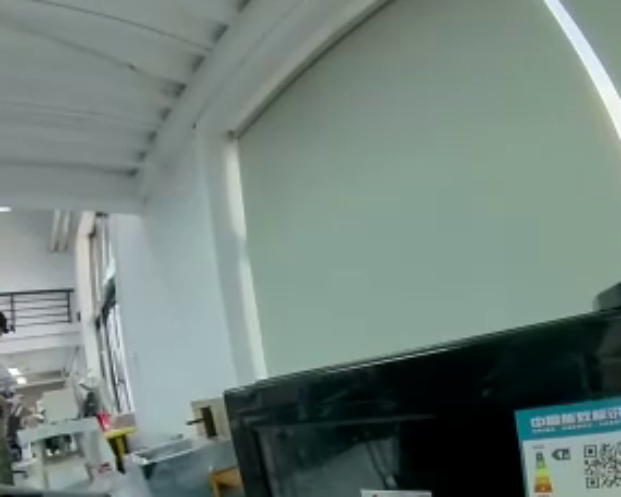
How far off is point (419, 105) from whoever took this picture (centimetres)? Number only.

124.8

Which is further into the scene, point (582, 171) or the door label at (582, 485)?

point (582, 171)

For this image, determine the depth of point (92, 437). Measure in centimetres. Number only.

202.5

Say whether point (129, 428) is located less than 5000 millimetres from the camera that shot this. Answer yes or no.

yes

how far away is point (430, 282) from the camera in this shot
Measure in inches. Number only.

43.6

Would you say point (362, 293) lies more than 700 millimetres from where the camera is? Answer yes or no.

yes

